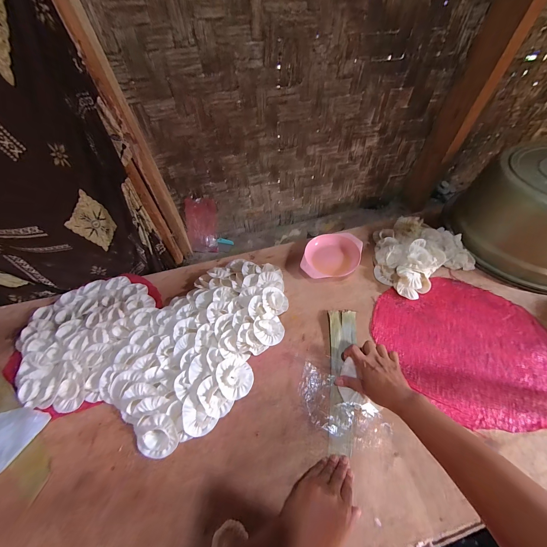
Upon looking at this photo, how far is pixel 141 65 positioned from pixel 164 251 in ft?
1.323

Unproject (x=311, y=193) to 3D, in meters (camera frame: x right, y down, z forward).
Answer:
(0.132, -0.278, 0.844)

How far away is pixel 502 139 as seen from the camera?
0.861 m

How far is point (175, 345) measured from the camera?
1.743 feet

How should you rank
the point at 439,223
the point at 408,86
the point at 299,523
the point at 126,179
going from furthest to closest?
the point at 439,223, the point at 408,86, the point at 126,179, the point at 299,523

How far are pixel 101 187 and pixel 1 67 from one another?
7.75 inches

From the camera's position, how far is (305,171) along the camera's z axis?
774 millimetres

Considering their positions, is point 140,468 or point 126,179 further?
point 126,179

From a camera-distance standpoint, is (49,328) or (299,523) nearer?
(299,523)

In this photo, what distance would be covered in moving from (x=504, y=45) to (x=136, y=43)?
2.524 ft

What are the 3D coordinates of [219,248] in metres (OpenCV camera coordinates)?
(-0.190, -0.089, 0.856)

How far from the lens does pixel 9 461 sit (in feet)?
1.394

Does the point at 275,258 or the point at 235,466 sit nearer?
the point at 235,466

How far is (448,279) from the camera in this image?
61.9 cm

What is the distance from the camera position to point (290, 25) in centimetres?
49.7

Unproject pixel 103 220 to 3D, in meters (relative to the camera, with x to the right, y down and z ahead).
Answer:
(-0.399, -0.125, 0.572)

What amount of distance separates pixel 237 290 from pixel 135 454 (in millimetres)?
369

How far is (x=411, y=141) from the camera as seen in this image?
2.573 ft

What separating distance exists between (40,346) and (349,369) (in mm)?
675

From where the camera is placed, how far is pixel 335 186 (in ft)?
2.791

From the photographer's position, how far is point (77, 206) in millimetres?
520

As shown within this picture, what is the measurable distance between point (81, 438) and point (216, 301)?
34.9 centimetres

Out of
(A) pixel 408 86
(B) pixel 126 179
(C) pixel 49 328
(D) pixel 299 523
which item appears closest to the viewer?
(D) pixel 299 523
